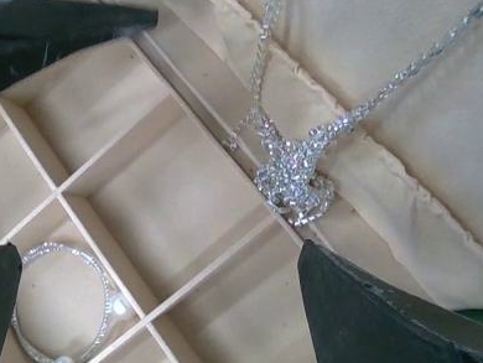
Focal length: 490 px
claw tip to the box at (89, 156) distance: 15.1 cm
